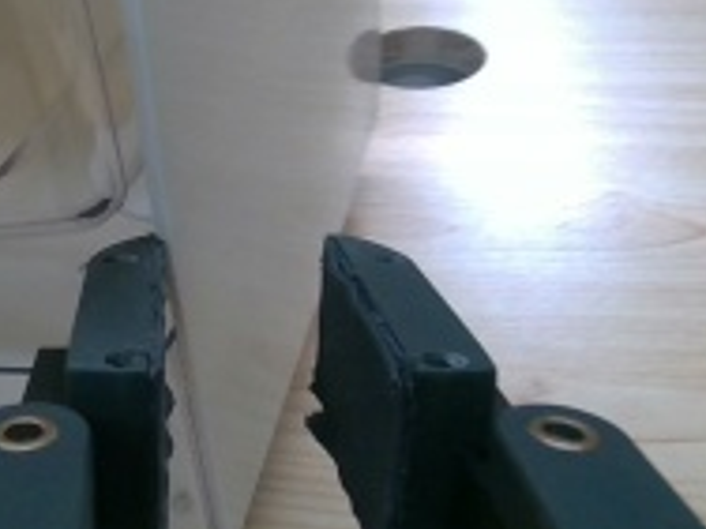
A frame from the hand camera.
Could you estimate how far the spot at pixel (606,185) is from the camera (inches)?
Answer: It's 10.7 in away.
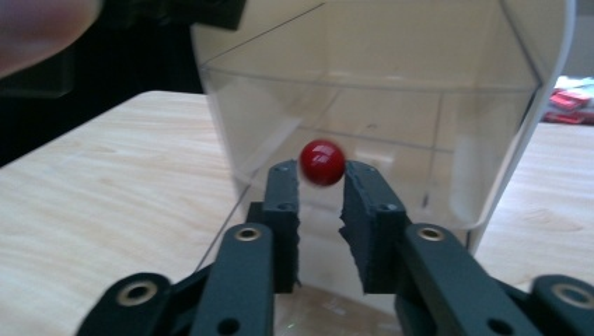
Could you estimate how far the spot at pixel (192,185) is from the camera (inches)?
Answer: It's 13.2 in away.
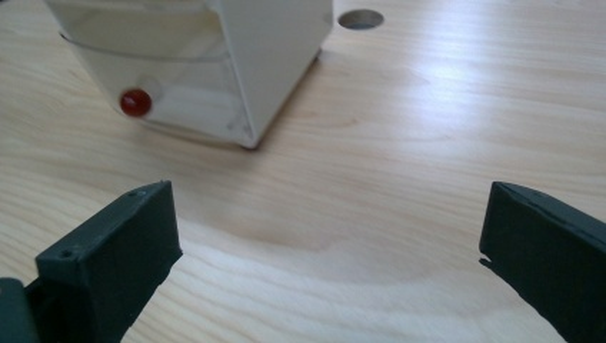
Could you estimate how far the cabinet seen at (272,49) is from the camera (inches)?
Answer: It's 8.3 in away.
